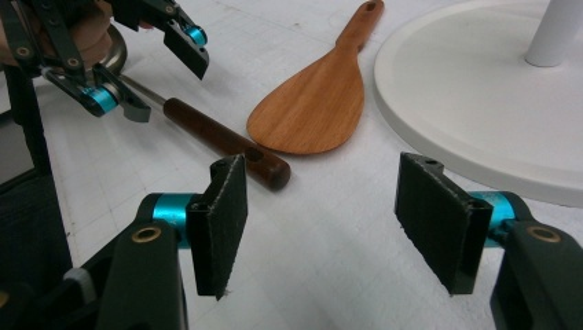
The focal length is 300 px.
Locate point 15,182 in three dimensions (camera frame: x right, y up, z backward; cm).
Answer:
(-119.8, -7.8, -128.8)

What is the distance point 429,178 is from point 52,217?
13.40 inches

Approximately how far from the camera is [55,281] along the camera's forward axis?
0.883 ft

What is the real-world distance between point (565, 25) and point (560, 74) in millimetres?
27

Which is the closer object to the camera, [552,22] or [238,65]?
[552,22]

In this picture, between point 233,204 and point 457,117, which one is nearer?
point 233,204

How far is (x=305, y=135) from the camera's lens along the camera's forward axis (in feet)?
0.62

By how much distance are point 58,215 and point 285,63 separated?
26.2 cm

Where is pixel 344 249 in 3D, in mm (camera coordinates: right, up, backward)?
(25, -41, -142)

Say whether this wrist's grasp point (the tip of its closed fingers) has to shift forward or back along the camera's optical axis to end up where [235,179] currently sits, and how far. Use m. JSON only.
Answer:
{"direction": "back", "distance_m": 0.023}

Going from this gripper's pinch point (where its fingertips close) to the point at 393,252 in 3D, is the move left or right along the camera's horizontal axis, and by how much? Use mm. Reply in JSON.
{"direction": "right", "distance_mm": 38}

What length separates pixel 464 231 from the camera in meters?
0.07

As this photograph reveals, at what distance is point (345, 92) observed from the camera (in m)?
0.21

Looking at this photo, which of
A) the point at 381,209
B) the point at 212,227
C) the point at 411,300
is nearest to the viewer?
the point at 212,227

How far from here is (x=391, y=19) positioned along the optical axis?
28.6 centimetres

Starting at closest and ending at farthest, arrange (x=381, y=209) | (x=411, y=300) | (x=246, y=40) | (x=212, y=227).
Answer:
(x=212, y=227)
(x=411, y=300)
(x=381, y=209)
(x=246, y=40)

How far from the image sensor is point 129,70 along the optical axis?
1.048 feet

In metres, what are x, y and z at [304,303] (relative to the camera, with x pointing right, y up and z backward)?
(0.005, -0.060, -0.129)

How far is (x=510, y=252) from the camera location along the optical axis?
2.49 inches

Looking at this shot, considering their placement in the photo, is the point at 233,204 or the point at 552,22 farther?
the point at 552,22

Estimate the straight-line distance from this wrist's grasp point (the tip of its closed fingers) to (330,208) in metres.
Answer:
0.05

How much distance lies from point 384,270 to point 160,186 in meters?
0.14

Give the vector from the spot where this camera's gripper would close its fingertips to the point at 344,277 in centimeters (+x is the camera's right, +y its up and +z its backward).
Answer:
(1.5, -4.4, -2.1)

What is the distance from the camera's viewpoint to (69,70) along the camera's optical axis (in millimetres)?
172

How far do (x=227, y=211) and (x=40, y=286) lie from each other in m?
0.29

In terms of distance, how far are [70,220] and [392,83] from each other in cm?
22.7

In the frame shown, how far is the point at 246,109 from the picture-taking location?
0.23m
